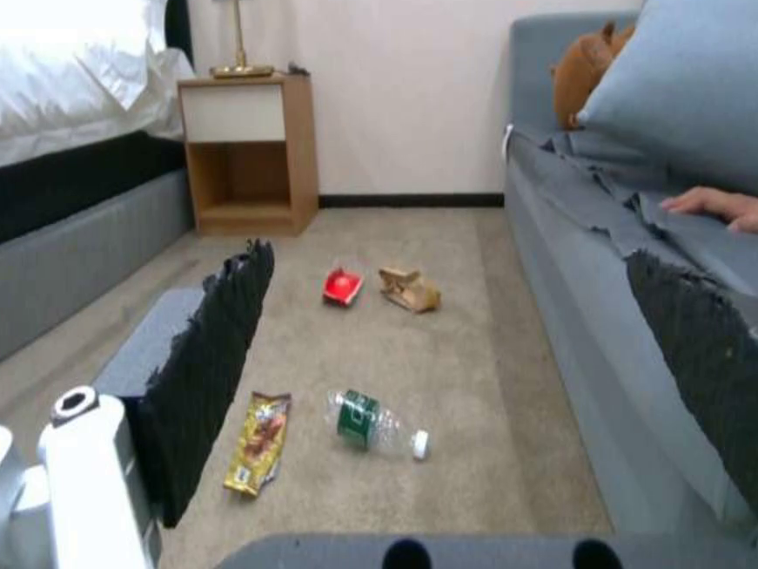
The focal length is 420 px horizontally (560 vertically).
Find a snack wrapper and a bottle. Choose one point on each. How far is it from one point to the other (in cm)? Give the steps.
Snack wrapper: at (256, 457), depth: about 69.6 cm
Bottle: at (358, 416), depth: about 69.3 cm
Gap across the image: about 17.6 cm
Depth gap = 69.6 - 69.3 = 0.3 cm
Distance = sqrt(gap across the image^2 + depth gap^2) = sqrt(17.6^2 + 0.3^2) = 17.6 cm
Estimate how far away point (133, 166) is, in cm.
138.9
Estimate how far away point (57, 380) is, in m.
0.892
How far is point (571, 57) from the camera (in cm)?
124.8
